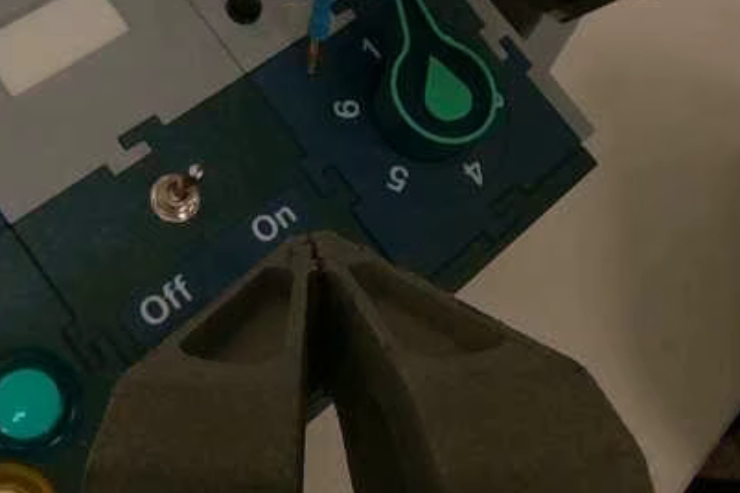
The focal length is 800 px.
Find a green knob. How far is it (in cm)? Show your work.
Pixel: (439, 96)
Opposite edges: (377, 122), (459, 43)
Apparent span = √((459 - 377)² + (122 - 43)²) = 114 px
Physical span ≈ 4.3 cm
Depth = focal length · physical span / apparent span = 800 · 4.3 / 114 = 30.2 cm
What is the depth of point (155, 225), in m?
0.27
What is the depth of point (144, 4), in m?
0.29
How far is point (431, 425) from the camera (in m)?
0.08
